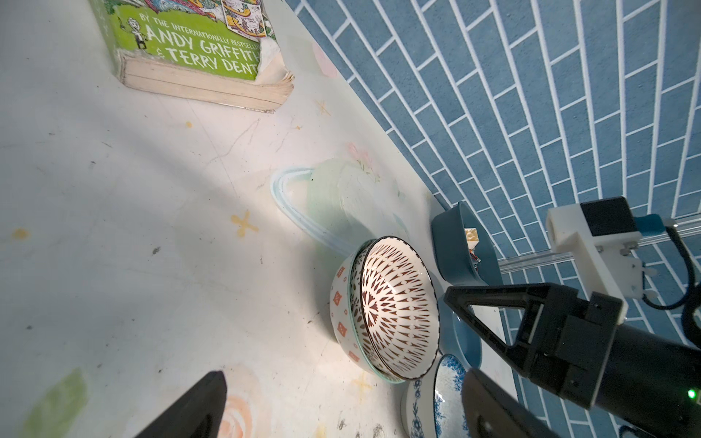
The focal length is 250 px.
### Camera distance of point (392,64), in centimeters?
42 cm

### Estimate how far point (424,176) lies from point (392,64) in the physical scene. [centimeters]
25 cm

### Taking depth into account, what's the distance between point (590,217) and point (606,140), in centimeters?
49 cm

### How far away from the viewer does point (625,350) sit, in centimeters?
14 cm

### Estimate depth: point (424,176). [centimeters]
60 cm

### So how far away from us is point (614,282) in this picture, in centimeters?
17 cm

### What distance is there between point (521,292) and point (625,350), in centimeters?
6 cm

